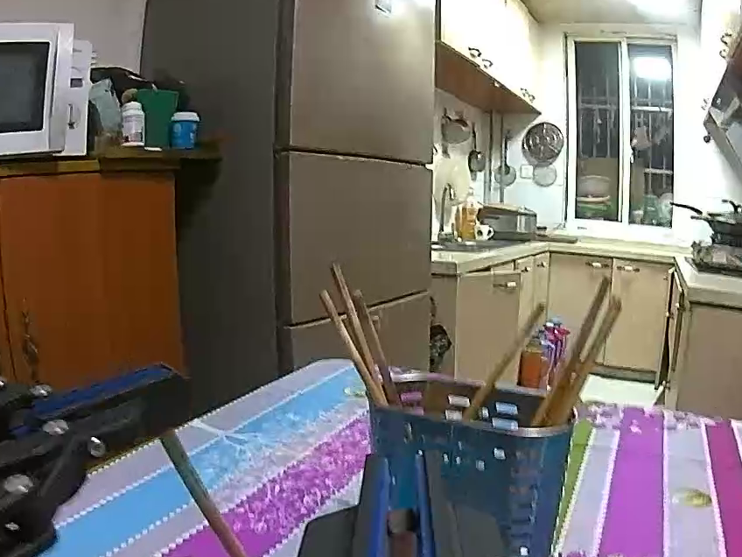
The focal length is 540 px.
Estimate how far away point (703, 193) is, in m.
3.00
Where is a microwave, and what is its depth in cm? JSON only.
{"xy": [12, 66], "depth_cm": 63.8}
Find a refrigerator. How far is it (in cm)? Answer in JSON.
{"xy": [294, 30], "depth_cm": 91.1}
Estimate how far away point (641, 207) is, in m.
3.36
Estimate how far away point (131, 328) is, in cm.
99.8
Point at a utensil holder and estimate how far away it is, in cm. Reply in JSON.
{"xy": [503, 468], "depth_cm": 34.6}
